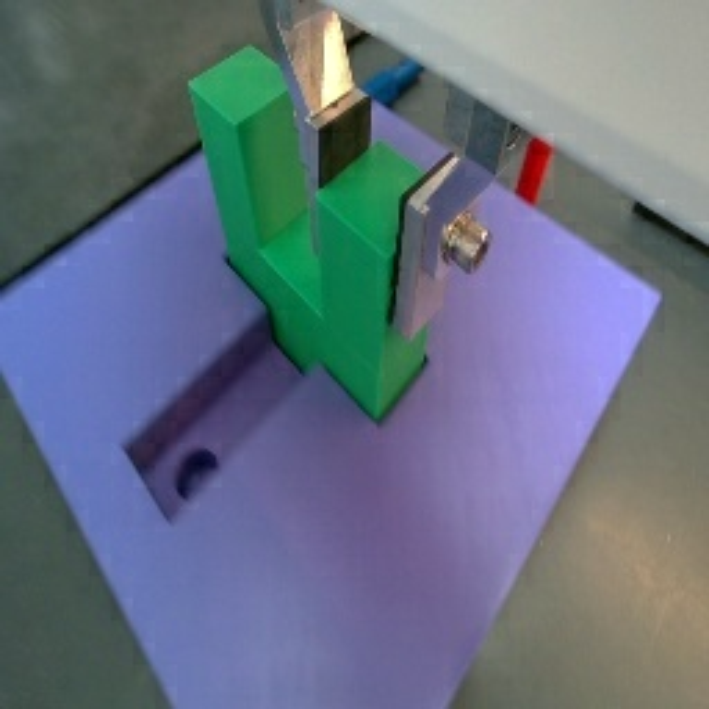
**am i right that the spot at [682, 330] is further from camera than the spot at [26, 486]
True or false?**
True.

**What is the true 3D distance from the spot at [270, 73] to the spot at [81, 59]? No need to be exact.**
21 centimetres.

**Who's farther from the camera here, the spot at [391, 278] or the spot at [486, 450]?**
The spot at [486, 450].

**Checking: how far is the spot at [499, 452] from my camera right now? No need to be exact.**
17 centimetres.

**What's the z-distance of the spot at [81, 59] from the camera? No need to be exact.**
30 centimetres.

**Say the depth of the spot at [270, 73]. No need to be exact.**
17 centimetres.

